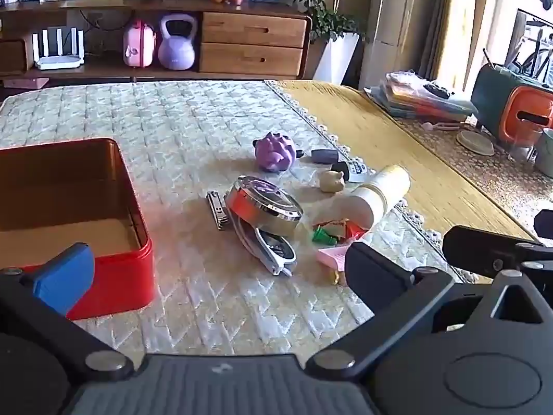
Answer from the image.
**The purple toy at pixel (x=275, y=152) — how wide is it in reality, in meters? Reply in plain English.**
The purple toy at pixel (x=275, y=152) has a width of 0.052 meters.

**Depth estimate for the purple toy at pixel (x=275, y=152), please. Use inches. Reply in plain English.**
Relative to the camera, the purple toy at pixel (x=275, y=152) sits at a depth of 18.5 inches.

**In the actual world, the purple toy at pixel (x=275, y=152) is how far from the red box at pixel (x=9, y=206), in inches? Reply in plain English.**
Taking depth into account, the purple toy at pixel (x=275, y=152) and the red box at pixel (x=9, y=206) are 12.4 inches apart.

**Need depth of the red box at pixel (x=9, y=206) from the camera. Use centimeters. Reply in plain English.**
The camera is separated from the red box at pixel (x=9, y=206) by 37.5 centimeters.

